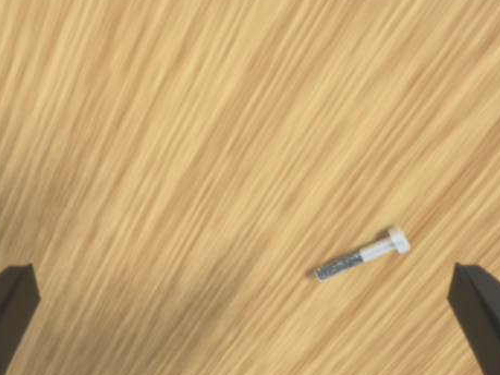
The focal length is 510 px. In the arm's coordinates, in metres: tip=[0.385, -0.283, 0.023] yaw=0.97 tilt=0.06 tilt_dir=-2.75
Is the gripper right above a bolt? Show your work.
Bolt: pixel (366, 254)
Going straight down, the gripper lands at: (255, 119)
Offset right in the image: about 0.041 m
Offset up in the image: about -0.049 m
Image right, in the arm's axes = (cos(yaw), sin(yaw)) = (cos(0.97), sin(0.97)) = (0.565, 0.825)
Image up, in the arm's axes = (-sin(yaw), cos(yaw)) = (-0.825, 0.565)
Move = offset right * image right + offset up * image up = 0.041 * (0.565, 0.825) + (-0.049) * (-0.825, 0.565) = (0.064, 0.006) m
Target = tip + move = (0.385, -0.283) + (0.064, 0.006) = (0.449, -0.277) m
Distance to move = sqrt(0.064^2 + 0.006^2) = 0.064 m
Lined up (within 0.02 m)? 0.064 >= 0.02, so no
